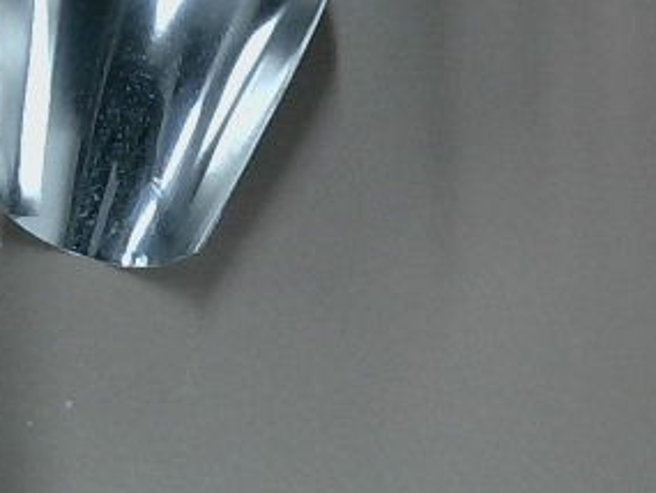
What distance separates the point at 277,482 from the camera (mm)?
Around 331 millimetres
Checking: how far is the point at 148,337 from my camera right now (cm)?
Around 33 centimetres
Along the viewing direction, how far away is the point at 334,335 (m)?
Around 0.33 metres
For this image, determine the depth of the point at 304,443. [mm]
Around 333 millimetres
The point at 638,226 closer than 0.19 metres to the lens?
No
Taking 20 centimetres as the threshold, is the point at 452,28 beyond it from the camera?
Yes
